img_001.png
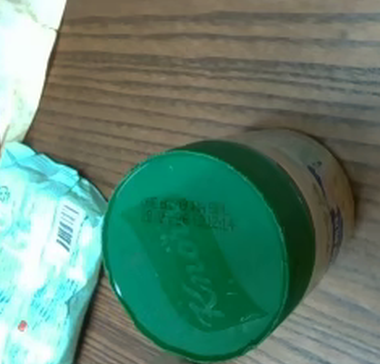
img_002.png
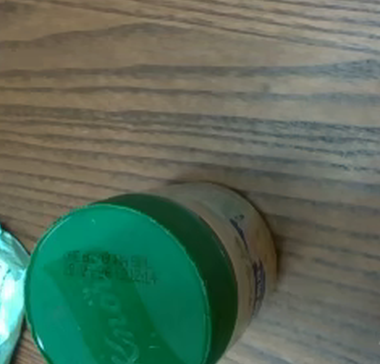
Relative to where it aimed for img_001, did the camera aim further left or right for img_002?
right
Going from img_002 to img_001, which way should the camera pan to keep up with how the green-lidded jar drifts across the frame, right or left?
right
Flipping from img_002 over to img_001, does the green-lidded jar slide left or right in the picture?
right
